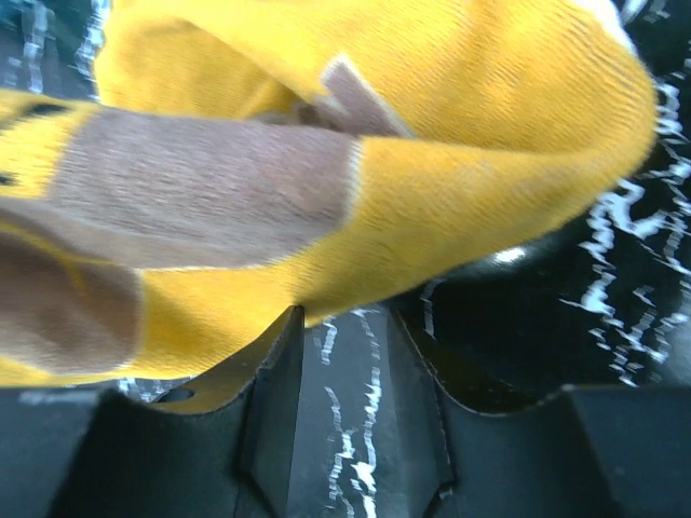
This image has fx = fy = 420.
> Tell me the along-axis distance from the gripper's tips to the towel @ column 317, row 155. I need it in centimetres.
1.4 centimetres
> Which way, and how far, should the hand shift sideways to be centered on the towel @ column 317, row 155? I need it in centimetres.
Left: 0.7 centimetres
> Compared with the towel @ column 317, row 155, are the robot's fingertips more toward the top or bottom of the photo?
Bottom
